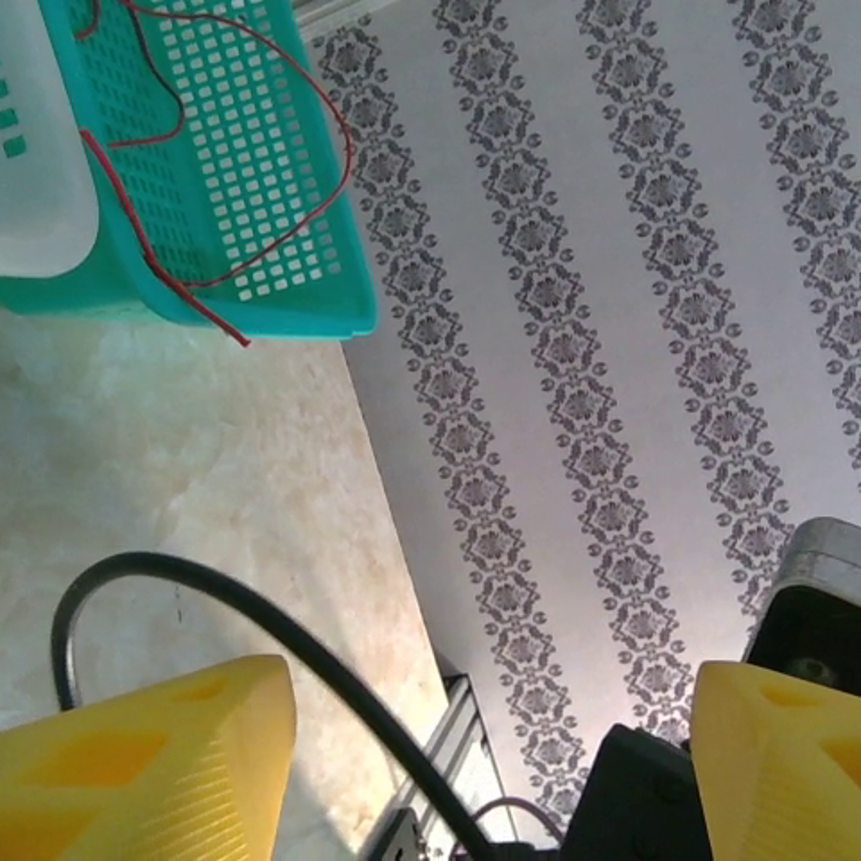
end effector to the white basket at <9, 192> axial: 19.3 centimetres
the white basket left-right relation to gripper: left
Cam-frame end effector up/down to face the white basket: up
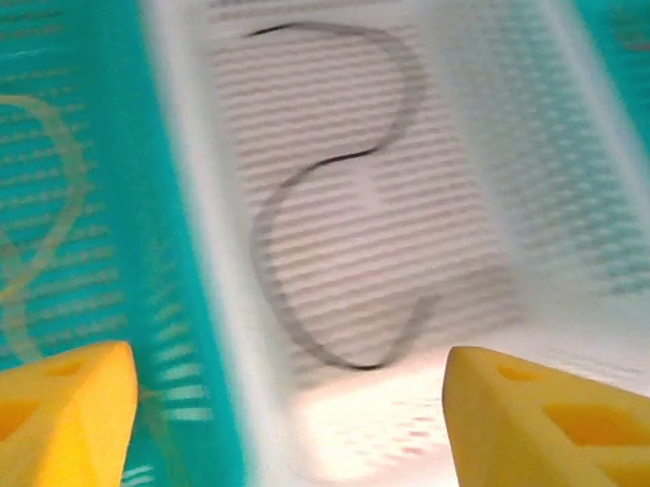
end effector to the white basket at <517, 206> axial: 27.3 centimetres
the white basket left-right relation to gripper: right
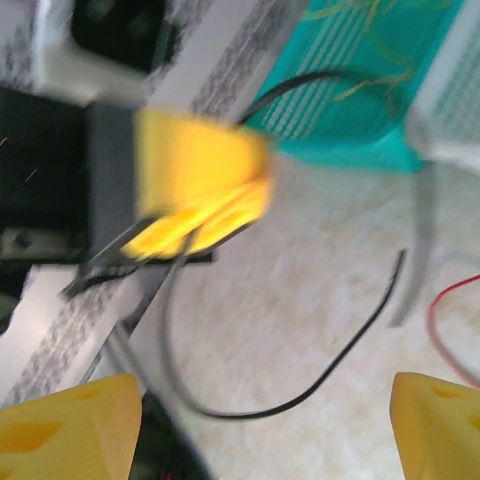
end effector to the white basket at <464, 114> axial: 28.9 centimetres
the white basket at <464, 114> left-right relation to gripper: right
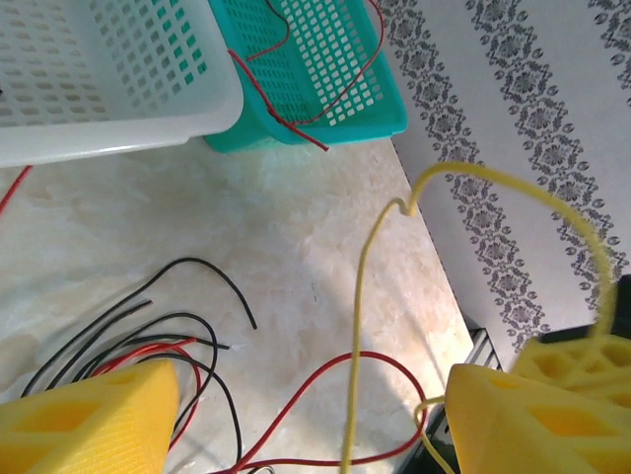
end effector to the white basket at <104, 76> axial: 26.2 centimetres
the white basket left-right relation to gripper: left
